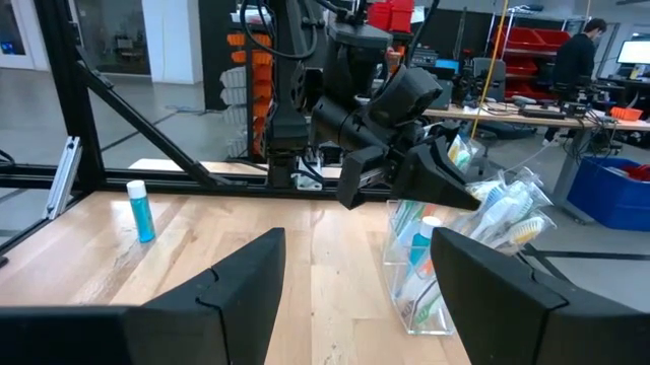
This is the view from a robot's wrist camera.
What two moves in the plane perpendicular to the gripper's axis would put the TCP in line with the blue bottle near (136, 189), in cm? 28.0 cm left and 11.3 cm down
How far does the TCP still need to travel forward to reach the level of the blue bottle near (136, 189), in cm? About 33.3 cm
